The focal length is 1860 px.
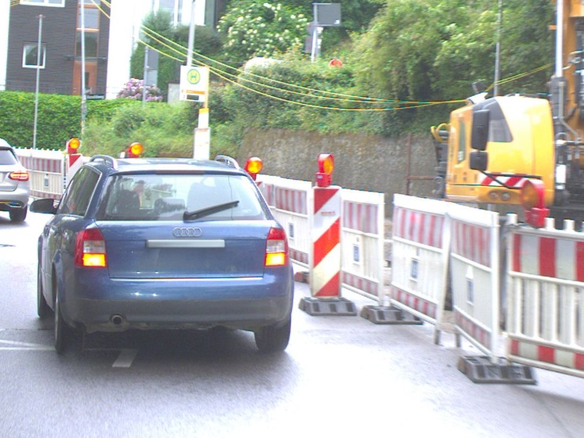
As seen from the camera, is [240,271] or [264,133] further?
[264,133]

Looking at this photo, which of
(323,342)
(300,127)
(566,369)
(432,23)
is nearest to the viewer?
(566,369)

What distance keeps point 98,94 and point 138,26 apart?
4.16 meters

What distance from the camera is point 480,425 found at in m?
10.5

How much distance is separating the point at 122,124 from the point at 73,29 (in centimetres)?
1616

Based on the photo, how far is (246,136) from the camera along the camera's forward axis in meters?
49.5

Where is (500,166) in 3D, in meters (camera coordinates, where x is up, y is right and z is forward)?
(0.54, 2.14, 19.19)

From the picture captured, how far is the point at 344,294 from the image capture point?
1728 cm

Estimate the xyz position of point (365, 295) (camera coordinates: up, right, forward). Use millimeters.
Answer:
(-783, 758, 19312)

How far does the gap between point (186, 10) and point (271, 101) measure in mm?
25986

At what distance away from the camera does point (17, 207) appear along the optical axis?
32135 mm

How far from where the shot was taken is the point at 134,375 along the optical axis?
1260cm

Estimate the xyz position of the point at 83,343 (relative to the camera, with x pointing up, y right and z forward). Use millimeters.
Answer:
(-845, -1423, 12712)

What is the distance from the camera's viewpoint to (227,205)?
12783 millimetres

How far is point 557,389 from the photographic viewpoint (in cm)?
1212

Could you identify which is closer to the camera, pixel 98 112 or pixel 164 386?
pixel 164 386

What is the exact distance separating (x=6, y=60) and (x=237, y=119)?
23.5 meters

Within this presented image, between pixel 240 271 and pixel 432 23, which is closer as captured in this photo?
pixel 240 271

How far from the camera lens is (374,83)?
1762 inches

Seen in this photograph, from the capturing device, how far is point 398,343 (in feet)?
48.3

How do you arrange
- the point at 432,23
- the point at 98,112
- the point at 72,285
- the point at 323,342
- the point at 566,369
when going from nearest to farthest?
1. the point at 566,369
2. the point at 72,285
3. the point at 323,342
4. the point at 432,23
5. the point at 98,112

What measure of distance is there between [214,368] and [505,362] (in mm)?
2076

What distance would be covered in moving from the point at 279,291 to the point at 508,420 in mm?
2298
